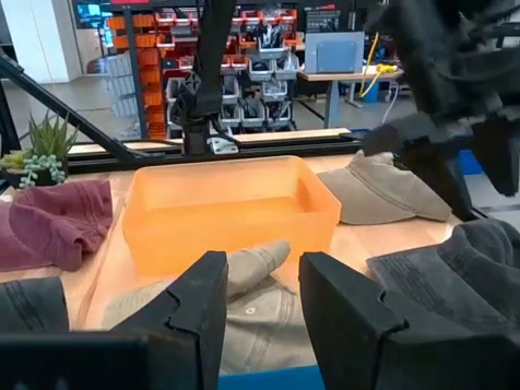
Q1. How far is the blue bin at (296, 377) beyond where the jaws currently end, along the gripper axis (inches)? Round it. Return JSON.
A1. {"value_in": 3}

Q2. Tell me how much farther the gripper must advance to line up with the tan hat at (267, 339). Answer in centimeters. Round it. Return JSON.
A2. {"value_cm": 13}

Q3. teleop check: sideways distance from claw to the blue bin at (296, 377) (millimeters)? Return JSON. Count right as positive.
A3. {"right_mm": 33}

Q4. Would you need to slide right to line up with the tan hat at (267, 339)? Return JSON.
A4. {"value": true}

